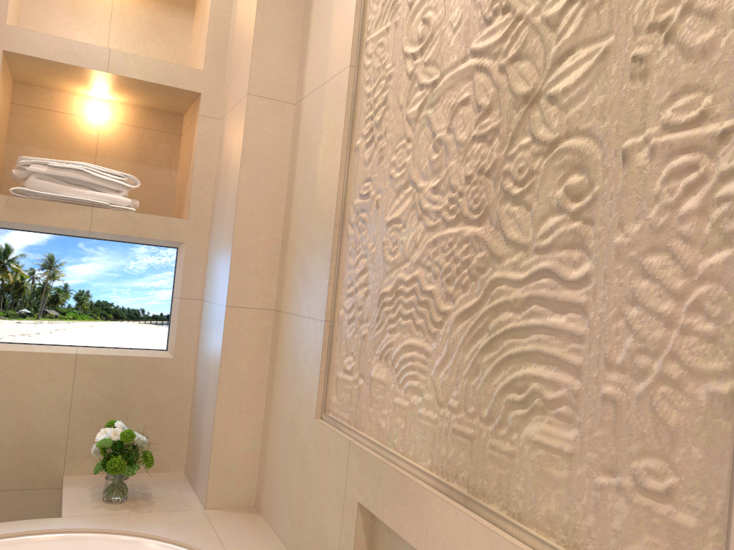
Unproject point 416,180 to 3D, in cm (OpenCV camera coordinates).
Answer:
(10, -19, 127)

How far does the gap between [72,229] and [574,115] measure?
1703 mm

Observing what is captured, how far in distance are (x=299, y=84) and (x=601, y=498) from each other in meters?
1.53

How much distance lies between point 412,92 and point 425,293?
437 mm

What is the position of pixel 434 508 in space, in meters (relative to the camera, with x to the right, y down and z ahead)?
(0.11, 0.38, 1.04)

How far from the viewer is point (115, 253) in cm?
212

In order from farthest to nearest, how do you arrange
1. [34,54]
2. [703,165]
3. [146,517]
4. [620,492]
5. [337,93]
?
[34,54]
[146,517]
[337,93]
[620,492]
[703,165]

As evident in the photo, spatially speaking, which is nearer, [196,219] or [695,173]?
[695,173]

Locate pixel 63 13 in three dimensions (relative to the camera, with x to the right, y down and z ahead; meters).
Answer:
(-1.13, -0.97, 2.36)

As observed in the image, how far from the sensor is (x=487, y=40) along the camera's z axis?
109 cm

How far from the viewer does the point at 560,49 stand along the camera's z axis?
91cm

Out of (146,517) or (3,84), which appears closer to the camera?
(146,517)

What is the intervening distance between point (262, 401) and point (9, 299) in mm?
860

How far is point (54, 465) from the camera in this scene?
6.68 ft

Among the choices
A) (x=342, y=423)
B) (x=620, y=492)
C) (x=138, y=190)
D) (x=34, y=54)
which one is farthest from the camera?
(x=138, y=190)

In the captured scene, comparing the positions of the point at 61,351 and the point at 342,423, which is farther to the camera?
the point at 61,351

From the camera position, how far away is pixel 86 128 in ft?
7.88

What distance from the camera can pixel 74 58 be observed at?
6.70 ft

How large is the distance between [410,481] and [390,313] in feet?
1.13

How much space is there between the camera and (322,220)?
1652 millimetres

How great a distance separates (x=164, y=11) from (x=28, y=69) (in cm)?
62

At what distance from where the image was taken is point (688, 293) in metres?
0.69

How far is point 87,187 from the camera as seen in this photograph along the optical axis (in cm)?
212
